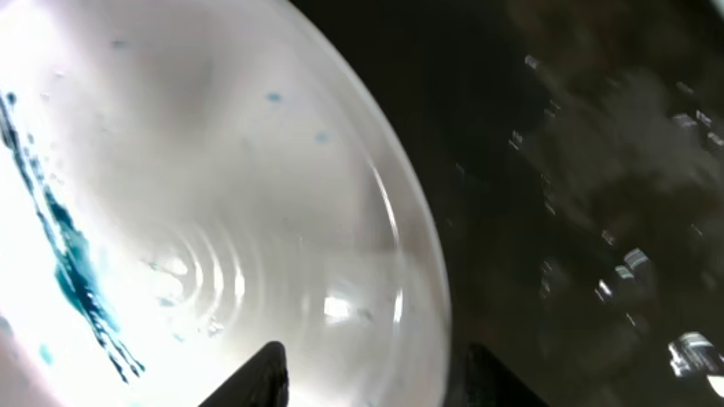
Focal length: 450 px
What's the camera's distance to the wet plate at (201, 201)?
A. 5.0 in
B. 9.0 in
A
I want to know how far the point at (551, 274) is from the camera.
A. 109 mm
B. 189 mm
A
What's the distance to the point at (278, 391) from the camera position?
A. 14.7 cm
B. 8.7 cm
B
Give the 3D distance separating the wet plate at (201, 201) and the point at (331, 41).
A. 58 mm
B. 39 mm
A
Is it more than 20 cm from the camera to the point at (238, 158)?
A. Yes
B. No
B
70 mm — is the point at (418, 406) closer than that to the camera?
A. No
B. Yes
A
